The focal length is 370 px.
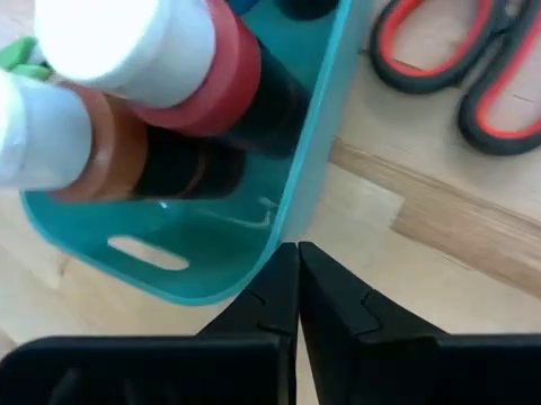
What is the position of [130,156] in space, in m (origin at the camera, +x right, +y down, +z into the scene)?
(-0.038, -0.012, 0.099)

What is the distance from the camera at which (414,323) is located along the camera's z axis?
62 mm

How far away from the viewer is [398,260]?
140mm

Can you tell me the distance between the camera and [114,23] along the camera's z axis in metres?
0.07

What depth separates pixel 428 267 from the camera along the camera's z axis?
136mm

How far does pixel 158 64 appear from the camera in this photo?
0.07 m

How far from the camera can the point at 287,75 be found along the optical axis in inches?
4.76

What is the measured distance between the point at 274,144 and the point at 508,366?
4.11 inches

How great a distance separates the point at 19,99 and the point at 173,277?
70 millimetres

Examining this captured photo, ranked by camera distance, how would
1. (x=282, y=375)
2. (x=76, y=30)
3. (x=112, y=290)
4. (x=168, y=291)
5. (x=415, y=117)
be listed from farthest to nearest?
(x=112, y=290)
(x=415, y=117)
(x=168, y=291)
(x=76, y=30)
(x=282, y=375)

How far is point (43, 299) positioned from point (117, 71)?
0.20 m

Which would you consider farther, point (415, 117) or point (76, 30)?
point (415, 117)

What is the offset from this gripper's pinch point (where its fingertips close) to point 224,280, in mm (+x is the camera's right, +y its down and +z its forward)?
(-25, 9, 13)

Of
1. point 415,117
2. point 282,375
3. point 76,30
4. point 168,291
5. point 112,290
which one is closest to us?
point 282,375

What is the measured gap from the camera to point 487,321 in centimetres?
12.9

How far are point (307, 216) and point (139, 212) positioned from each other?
2.86 inches

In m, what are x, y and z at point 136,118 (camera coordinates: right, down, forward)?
(-0.037, -0.023, 0.100)

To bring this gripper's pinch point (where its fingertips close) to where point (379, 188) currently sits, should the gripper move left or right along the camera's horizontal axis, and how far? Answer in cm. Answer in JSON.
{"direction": "right", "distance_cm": 3.2}

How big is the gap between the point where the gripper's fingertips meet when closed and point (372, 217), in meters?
0.05

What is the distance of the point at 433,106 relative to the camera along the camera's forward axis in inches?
5.30

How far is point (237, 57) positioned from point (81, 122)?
4.2 cm

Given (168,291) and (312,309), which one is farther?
(168,291)

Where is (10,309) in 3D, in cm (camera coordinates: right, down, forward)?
(-15.9, 6.6, 22.2)

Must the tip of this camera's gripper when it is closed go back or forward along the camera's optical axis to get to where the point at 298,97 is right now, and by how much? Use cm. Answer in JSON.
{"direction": "forward", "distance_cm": 1.8}

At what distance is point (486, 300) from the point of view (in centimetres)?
13.0

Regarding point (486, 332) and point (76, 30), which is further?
point (486, 332)

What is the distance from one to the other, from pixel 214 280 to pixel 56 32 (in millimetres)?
83
